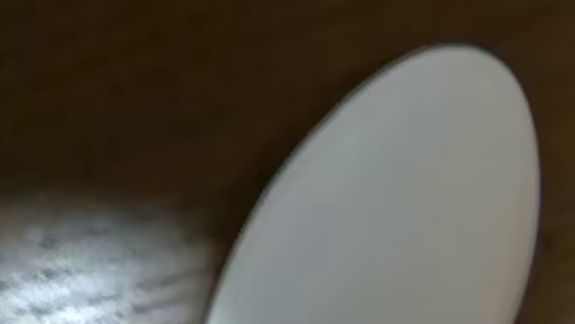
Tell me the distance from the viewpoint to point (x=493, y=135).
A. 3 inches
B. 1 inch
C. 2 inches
A
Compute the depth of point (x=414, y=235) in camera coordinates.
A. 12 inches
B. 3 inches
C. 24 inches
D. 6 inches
B
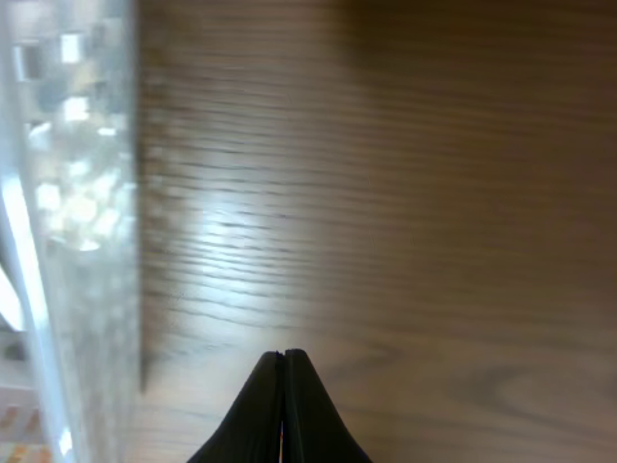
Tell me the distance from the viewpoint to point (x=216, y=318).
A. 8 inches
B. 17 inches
A
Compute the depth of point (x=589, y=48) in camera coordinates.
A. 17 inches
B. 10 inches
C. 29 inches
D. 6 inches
D
